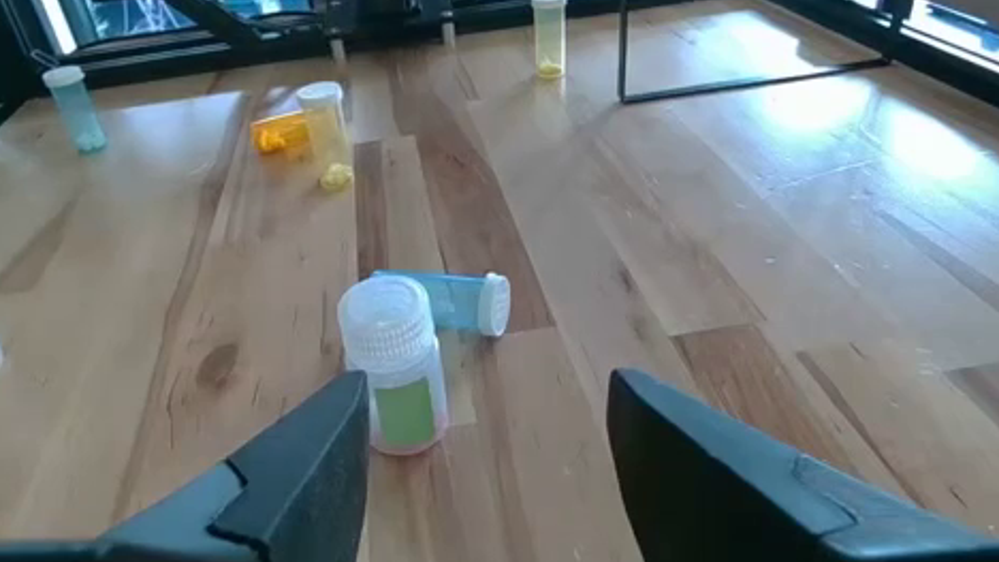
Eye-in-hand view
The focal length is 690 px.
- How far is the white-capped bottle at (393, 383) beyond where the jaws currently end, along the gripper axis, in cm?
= 11.3
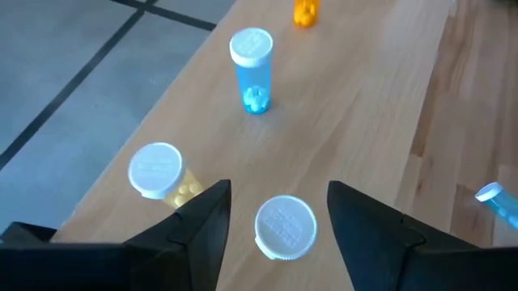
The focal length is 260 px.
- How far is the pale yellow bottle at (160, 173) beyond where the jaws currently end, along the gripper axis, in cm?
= 1.8
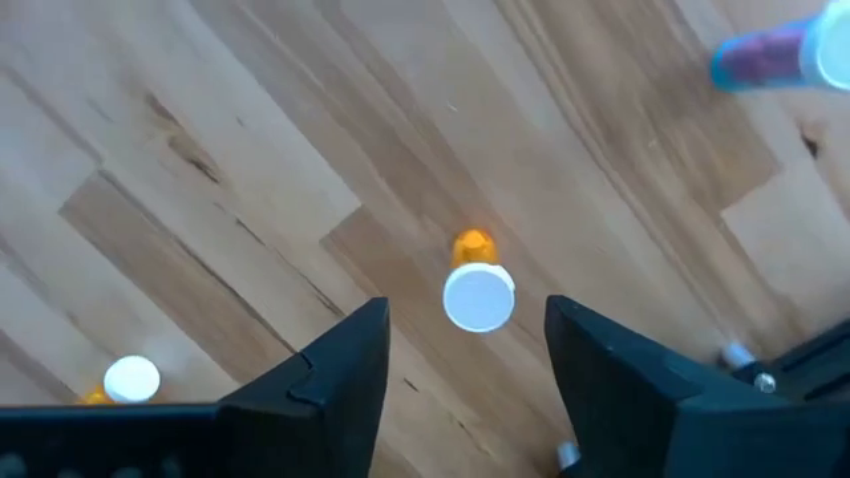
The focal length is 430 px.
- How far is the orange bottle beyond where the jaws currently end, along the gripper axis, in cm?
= 4.5
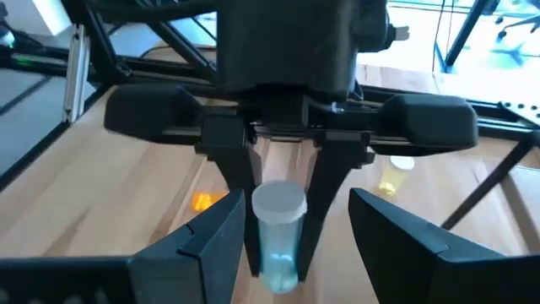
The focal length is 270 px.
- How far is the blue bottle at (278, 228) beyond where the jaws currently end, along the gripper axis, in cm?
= 1.6
